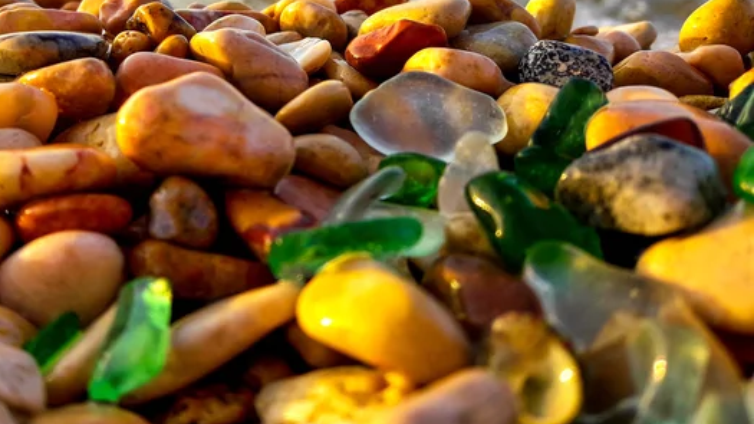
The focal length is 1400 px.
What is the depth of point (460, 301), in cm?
19.5
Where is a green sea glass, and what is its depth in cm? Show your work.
Location: (341, 242)
Edges: (269, 259), (421, 227)
Size in pixels = sqrt((421 - 269)**2 + (259 - 227)**2) = 155 px
True size ~ 2.2 cm
Depth = focal length * true size / size in pixels = 1400 * 2.2 / 155 = 19.9 cm
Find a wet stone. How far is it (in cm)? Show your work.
Location: (644, 187)
Edges: (556, 187), (723, 187)
Size in pixels = 723 - 556 = 167 px
True size ~ 2.4 cm
Depth = focal length * true size / size in pixels = 1400 * 2.4 / 167 = 20.1 cm
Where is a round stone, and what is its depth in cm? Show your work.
Location: (565, 65)
Edges: (520, 61), (612, 71)
Size in pixels = sqrt((612 - 520)**2 + (71 - 61)**2) = 93 px
True size ~ 1.8 cm
Depth = focal length * true size / size in pixels = 1400 * 1.8 / 93 = 27.1 cm
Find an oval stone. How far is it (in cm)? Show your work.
Location: (204, 132)
Edges: (119, 114), (295, 153)
Size in pixels = sqrt((295 - 119)**2 + (153 - 114)**2) = 180 px
True size ~ 2.8 cm
Depth = focal length * true size / size in pixels = 1400 * 2.8 / 180 = 21.8 cm
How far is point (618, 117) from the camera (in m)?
0.22
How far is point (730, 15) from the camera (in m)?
0.33
